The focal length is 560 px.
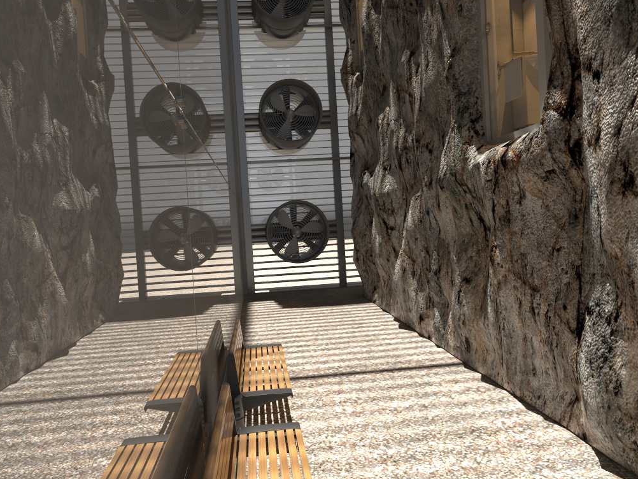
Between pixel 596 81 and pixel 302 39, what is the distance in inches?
494

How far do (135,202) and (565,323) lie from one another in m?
3.91

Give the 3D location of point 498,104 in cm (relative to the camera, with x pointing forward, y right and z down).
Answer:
(603, 191, -145)

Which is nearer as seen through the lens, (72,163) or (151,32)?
(72,163)

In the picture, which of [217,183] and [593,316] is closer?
[593,316]

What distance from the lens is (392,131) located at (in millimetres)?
9613

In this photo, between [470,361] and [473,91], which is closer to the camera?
[473,91]

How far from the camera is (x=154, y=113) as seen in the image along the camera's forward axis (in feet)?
7.52

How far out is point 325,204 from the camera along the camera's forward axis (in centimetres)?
1566

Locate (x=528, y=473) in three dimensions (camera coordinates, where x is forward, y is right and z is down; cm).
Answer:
(398, 147, 164)

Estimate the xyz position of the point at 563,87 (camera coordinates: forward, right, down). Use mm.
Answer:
(4480, 1937, -1204)

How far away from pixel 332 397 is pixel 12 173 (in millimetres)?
5400

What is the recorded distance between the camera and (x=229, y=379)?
474cm

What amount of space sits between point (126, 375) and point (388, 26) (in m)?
8.92

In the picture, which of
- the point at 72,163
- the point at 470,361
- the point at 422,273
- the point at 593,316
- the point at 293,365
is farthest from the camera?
the point at 422,273

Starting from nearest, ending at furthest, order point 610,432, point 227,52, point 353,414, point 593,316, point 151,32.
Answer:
1. point 151,32
2. point 610,432
3. point 593,316
4. point 353,414
5. point 227,52

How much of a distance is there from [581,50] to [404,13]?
5104mm

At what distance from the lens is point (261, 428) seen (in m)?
3.92

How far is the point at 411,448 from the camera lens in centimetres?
453

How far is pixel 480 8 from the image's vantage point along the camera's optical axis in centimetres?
617

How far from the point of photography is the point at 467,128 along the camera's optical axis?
20.8 feet

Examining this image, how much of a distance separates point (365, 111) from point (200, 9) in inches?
270

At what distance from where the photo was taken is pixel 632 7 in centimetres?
352
